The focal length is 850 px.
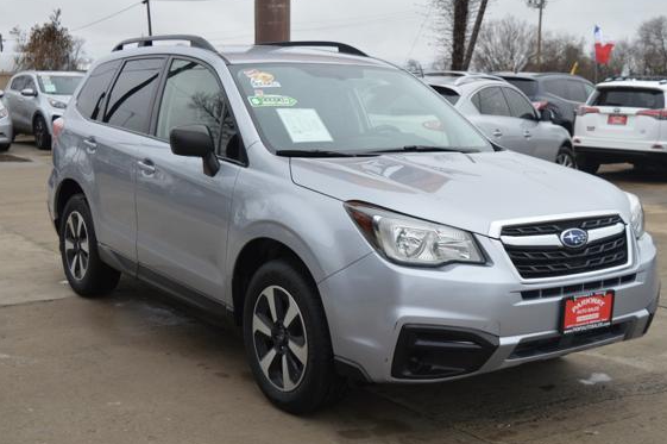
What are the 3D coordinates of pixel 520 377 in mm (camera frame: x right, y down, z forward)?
(1028, 857, 4690)

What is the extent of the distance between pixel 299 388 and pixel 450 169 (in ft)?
4.26

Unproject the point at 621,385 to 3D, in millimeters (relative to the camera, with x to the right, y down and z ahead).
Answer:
(1552, 879, 4593)

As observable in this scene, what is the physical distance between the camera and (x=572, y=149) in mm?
12379

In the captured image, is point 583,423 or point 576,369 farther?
point 576,369

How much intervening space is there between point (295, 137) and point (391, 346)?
4.49 feet

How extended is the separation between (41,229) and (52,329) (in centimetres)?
379

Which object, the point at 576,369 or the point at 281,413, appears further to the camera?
the point at 576,369

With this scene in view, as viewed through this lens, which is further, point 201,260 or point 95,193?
point 95,193

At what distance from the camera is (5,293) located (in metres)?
6.28

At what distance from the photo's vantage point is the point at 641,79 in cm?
1444

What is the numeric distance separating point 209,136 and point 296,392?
1.36m

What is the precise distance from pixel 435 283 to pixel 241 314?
4.28ft

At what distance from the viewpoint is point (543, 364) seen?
490cm

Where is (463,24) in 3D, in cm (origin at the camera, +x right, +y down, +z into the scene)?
(363, -553, 2384)

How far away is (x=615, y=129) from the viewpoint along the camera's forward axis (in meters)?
13.8

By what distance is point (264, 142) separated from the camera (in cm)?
429

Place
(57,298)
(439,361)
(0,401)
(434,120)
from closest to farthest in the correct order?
(439,361) → (0,401) → (434,120) → (57,298)

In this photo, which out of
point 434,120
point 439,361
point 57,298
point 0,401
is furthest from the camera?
point 57,298

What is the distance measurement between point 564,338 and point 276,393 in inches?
53.8

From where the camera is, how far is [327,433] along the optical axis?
3865mm

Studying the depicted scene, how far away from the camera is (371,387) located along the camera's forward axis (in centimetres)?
448

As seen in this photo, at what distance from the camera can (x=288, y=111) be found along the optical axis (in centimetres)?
452
